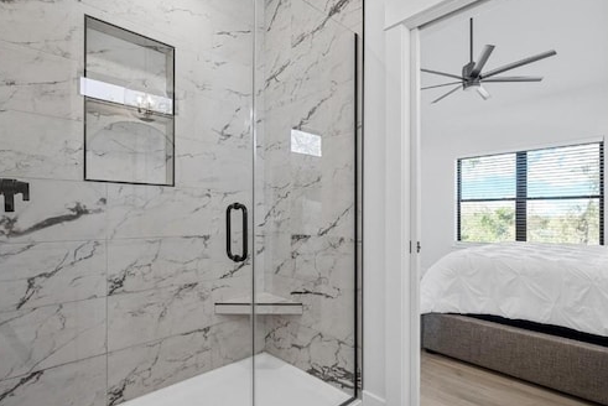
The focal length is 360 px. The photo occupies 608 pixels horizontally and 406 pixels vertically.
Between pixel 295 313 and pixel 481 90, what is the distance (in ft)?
9.38

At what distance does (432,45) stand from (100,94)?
2950mm

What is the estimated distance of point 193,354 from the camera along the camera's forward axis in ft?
7.35

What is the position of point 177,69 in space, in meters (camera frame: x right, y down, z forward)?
(-0.77, -0.81, 2.22)

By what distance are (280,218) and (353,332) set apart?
811 mm

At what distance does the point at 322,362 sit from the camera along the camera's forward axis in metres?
2.12

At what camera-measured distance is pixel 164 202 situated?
7.05 ft

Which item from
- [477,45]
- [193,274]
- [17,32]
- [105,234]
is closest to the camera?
[17,32]

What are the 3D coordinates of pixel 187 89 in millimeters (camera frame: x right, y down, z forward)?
(-727, -705, 2259)

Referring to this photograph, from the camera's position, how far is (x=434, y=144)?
594 cm

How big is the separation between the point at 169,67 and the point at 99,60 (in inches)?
15.5

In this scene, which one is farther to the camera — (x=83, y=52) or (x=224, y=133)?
(x=224, y=133)

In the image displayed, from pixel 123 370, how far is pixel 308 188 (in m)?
1.47

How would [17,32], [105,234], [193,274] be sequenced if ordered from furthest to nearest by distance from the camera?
[193,274] → [105,234] → [17,32]

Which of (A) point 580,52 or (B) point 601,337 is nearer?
(B) point 601,337

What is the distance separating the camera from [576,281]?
2199 millimetres

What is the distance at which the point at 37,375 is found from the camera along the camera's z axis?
65.3 inches

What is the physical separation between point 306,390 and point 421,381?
32.4 inches

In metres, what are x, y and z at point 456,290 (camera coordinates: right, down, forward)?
(1.15, 0.66, 2.69)

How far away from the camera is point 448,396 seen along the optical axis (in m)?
2.13

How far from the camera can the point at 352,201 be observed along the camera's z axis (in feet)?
6.77

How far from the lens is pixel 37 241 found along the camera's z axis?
1.66 m
